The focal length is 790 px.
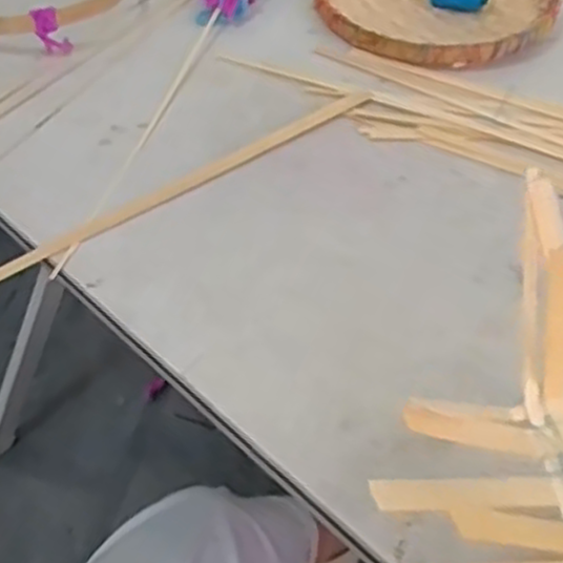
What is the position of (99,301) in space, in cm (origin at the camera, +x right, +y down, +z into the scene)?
(-11.2, 1.3, 47.9)

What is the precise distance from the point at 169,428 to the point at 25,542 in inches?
10.86

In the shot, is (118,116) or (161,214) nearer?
(161,214)

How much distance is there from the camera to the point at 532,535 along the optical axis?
0.309m

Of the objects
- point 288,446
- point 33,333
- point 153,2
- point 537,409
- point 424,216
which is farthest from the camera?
point 33,333

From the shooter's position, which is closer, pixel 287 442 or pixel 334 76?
pixel 287 442

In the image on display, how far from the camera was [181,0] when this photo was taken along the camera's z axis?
0.737 meters

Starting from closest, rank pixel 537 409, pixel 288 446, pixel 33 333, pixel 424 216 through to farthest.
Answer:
pixel 537 409 → pixel 288 446 → pixel 424 216 → pixel 33 333

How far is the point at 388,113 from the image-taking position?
63.2cm

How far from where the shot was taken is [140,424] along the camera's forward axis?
50.88 inches

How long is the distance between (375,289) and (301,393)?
9.2cm

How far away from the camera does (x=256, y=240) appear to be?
0.529m

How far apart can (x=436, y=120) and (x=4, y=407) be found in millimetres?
804

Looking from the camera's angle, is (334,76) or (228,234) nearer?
(228,234)

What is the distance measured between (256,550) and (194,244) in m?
0.368

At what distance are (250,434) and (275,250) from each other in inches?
5.41

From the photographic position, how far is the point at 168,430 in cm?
129.5

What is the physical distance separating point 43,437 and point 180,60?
2.566ft

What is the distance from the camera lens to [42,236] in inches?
20.22

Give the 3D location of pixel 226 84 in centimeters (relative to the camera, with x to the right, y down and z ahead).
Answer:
(-4.6, -16.4, 64.5)

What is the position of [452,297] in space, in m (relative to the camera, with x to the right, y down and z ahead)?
(0.102, 0.008, 0.506)

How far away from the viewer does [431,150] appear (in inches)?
24.04

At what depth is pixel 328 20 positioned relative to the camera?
2.334 feet
